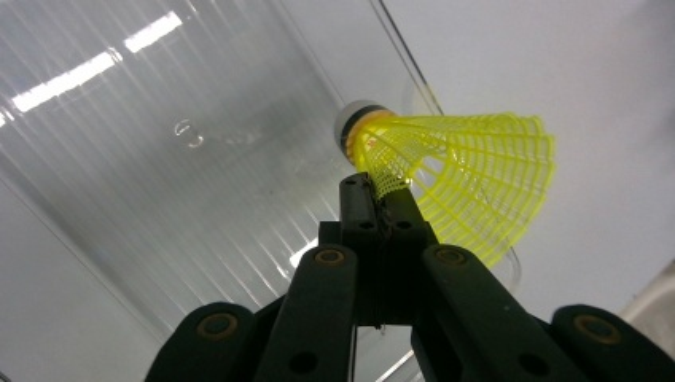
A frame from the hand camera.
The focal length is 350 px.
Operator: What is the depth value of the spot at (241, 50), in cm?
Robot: 16.8 centimetres
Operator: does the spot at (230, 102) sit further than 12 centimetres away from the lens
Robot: yes
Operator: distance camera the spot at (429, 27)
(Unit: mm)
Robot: 197 millimetres
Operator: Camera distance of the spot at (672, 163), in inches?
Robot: 10.8 inches
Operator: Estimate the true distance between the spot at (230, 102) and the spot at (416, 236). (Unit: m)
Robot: 0.125 metres
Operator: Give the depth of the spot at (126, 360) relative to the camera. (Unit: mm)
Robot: 171 millimetres
